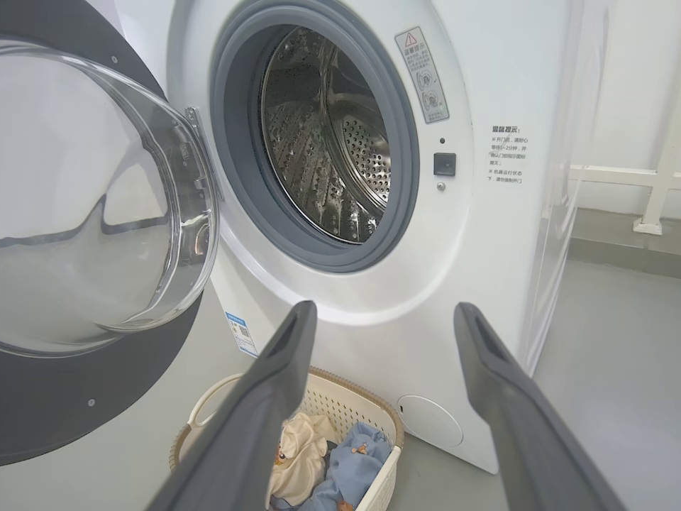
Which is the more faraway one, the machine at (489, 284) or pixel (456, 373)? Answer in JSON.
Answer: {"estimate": "pixel (456, 373)"}
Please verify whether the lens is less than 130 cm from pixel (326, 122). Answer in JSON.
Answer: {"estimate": true}
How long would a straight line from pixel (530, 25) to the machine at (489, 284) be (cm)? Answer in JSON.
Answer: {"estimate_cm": 22.0}
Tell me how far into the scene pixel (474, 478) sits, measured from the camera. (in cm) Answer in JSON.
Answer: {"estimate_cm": 49.3}
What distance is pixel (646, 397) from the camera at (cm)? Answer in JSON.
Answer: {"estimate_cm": 56.0}
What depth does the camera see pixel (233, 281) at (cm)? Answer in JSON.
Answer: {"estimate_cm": 67.5}
